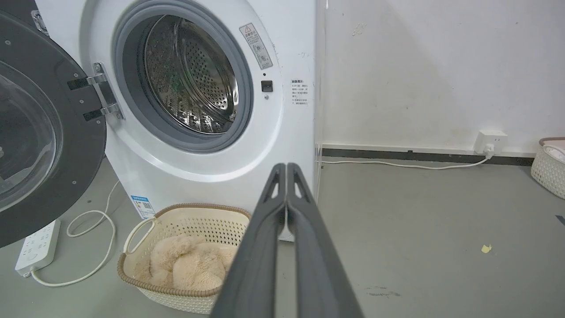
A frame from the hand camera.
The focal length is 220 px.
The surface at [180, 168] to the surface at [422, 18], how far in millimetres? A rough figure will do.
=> 925 millimeters
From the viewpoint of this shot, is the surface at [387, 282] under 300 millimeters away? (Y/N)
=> N
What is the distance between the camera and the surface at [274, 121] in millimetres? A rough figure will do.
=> 467 millimeters
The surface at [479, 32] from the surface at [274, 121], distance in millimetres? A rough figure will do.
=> 807 millimeters
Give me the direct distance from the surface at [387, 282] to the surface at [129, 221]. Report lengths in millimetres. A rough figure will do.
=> 889 millimeters
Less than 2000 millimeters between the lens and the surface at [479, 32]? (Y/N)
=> Y
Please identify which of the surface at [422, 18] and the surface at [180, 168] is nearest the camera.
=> the surface at [180, 168]
